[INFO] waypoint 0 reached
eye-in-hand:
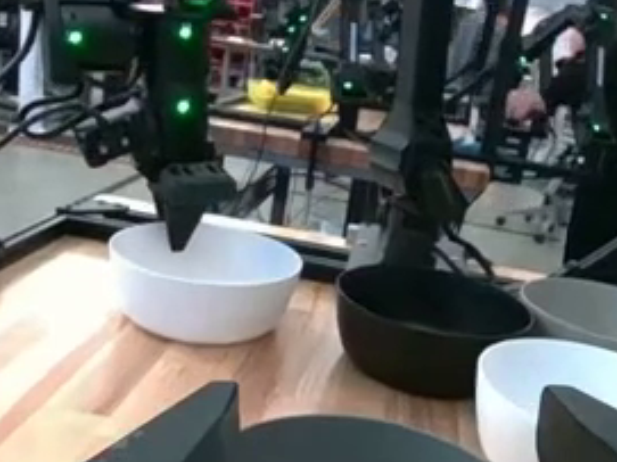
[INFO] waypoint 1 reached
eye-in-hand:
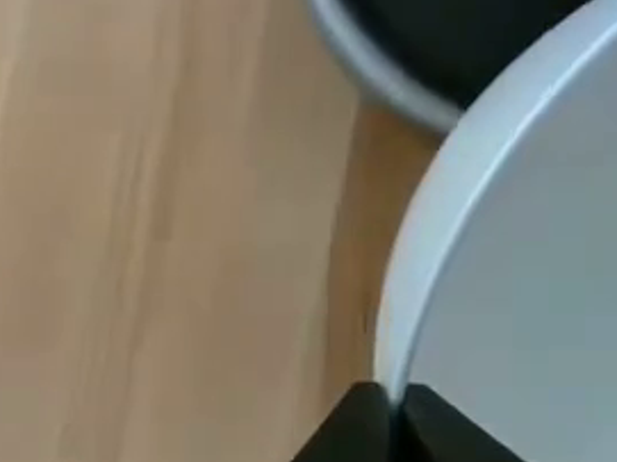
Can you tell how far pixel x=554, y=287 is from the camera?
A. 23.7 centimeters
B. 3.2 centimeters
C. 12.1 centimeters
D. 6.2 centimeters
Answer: C.
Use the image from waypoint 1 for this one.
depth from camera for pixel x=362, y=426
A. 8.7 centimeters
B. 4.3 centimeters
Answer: A.
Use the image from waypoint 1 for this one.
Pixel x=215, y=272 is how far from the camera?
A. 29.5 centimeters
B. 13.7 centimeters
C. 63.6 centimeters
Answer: A.
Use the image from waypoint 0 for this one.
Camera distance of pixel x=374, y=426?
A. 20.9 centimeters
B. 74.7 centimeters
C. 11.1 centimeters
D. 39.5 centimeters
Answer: D.
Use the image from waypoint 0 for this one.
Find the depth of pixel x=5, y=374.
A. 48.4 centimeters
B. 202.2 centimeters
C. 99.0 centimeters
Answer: A.
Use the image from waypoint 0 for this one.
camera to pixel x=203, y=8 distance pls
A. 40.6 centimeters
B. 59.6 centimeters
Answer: B.
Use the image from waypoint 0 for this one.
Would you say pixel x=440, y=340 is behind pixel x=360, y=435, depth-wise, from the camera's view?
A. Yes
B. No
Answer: A.
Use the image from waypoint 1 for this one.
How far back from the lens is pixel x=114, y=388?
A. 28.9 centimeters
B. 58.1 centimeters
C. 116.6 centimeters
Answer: A.
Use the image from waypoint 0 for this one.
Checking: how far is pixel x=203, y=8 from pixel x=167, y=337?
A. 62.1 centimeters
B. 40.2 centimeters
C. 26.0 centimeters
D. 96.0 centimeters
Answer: C.
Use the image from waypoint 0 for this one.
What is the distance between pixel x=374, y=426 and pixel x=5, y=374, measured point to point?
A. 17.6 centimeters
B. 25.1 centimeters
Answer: B.
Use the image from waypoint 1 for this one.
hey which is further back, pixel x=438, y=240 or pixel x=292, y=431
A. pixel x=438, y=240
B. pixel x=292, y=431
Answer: B.
